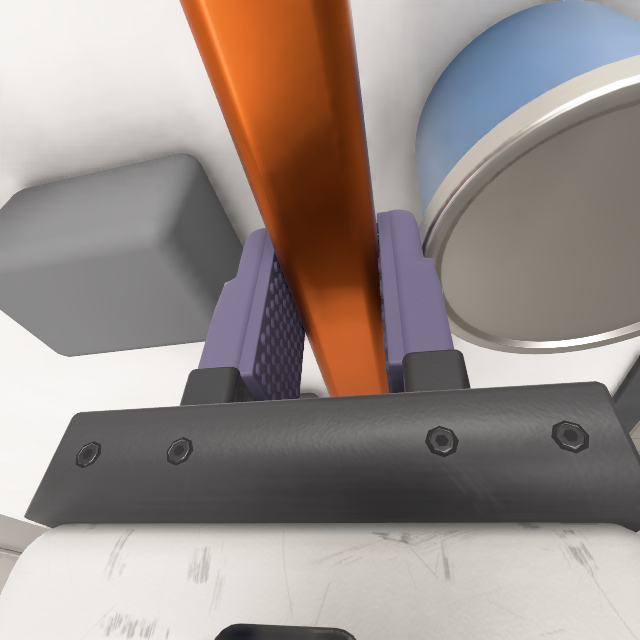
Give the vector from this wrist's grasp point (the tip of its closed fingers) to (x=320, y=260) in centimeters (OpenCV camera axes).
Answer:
(-0.6, 0.2, -2.5)

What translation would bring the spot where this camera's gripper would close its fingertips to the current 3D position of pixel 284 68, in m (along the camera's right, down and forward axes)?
(-0.012, -0.027, -0.060)

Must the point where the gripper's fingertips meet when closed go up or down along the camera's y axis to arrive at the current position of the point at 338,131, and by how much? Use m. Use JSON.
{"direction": "up", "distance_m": 0.020}

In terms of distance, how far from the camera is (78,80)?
0.520 ft

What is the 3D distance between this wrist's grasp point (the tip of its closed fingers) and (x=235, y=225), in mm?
100

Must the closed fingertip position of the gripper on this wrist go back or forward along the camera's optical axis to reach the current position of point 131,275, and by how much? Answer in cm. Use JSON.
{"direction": "forward", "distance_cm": 2.7}

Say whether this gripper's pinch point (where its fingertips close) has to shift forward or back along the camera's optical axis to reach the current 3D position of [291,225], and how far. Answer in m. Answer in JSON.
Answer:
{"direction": "back", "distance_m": 0.034}

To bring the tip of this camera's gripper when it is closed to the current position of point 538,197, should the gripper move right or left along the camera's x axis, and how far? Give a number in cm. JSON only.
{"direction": "right", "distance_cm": 5.1}

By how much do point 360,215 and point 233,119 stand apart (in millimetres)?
34

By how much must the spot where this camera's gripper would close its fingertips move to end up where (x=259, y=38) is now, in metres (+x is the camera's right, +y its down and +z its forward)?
(-0.016, -0.030, -0.063)

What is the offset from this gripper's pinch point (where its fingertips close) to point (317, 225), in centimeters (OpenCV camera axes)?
(-0.6, -0.5, -3.4)

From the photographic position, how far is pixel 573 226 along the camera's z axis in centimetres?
11.0

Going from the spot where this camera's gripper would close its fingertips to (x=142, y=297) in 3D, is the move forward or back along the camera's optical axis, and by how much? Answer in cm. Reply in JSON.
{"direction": "forward", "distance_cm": 3.7}

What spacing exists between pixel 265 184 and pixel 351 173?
0.062ft

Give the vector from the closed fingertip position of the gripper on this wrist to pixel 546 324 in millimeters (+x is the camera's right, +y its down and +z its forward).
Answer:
(75, 19, 12)

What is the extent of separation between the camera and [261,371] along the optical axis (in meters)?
0.089

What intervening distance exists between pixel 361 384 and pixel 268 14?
11.8 cm

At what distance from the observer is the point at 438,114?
0.139 meters

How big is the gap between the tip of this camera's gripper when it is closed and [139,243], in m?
0.073

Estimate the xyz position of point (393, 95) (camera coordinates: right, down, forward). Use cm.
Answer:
(2.9, -8.8, 15.7)
